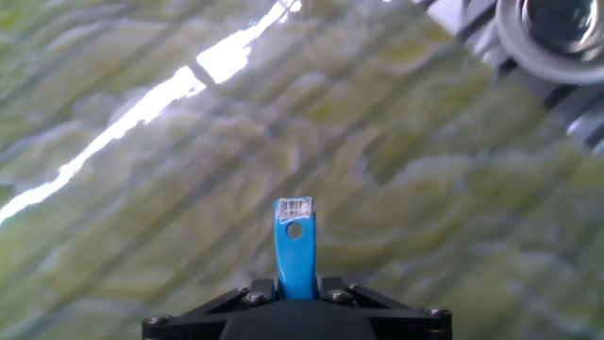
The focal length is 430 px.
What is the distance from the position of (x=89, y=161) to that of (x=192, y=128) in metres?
0.079

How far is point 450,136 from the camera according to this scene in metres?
0.301

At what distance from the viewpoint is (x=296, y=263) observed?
15.0 cm

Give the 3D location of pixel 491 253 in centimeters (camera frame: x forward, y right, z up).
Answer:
(28.0, 12.2, -5.7)

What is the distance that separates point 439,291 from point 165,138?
0.218 meters

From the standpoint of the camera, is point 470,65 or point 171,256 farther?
point 470,65

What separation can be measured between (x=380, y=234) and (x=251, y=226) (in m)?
0.088

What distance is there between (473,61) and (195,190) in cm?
22.2

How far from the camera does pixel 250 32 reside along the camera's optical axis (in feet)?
1.090

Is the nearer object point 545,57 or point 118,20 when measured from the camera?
point 545,57

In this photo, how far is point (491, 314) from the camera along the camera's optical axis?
0.271 meters

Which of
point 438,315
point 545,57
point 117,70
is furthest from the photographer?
point 117,70

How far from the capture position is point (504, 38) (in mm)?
300

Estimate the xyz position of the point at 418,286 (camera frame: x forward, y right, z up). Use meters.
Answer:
(0.278, 0.074, -0.078)

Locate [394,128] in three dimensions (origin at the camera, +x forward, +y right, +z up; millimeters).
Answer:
(305, 64, 27)

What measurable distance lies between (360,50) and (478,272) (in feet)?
0.581

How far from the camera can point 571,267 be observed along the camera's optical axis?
275mm

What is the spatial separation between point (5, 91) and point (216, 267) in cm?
21.9

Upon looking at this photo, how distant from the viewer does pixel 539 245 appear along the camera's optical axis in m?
0.280

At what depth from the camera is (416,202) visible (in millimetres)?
291

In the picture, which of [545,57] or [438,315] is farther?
[545,57]

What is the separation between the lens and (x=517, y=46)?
0.299 metres

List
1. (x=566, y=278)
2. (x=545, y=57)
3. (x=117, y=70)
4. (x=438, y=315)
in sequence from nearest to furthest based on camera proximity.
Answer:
1. (x=438, y=315)
2. (x=566, y=278)
3. (x=545, y=57)
4. (x=117, y=70)
